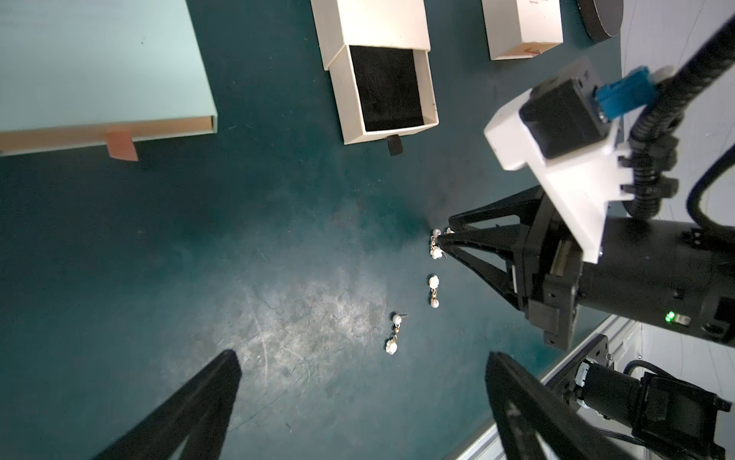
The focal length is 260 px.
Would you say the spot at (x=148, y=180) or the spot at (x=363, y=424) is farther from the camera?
the spot at (x=363, y=424)
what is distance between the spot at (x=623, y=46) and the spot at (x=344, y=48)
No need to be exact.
26 in
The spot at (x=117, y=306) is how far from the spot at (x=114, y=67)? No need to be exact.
4 in
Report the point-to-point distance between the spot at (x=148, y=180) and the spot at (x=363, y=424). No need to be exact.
9 in
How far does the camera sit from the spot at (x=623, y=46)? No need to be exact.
20 in
